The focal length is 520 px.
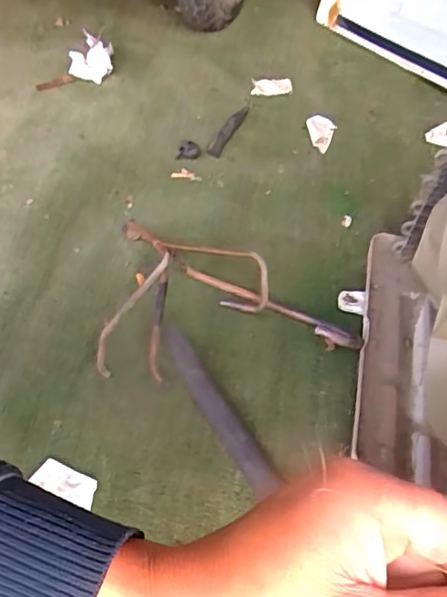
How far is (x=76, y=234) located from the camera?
2.835 feet

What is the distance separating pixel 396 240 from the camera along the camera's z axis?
2.610 feet

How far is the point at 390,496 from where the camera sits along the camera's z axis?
0.181m

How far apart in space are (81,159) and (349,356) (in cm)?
64.1

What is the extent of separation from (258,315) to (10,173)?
555 millimetres

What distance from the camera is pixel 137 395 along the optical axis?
25.44 inches

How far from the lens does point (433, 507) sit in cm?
18.5

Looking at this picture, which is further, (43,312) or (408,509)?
(43,312)

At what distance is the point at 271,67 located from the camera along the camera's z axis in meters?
1.310

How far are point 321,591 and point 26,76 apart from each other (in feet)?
4.345

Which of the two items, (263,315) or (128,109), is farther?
(128,109)

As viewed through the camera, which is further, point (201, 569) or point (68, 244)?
point (68, 244)

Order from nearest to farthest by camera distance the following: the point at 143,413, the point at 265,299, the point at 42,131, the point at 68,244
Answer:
the point at 143,413 < the point at 265,299 < the point at 68,244 < the point at 42,131

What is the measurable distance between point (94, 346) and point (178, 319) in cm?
12.8

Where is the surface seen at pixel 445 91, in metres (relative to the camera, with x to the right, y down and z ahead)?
(0.511, -0.473, 1.299)

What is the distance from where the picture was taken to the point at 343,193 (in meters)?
0.998

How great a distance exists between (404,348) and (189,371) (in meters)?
0.295

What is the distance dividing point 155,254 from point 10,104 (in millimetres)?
525

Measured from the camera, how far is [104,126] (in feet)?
3.543

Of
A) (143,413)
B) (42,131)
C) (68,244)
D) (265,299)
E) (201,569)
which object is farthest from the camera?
(42,131)

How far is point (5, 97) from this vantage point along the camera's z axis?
108.3 centimetres

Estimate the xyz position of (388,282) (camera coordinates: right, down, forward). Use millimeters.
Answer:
(242, -20, 789)

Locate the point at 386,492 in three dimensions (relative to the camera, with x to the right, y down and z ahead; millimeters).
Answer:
(57, 69, 181)
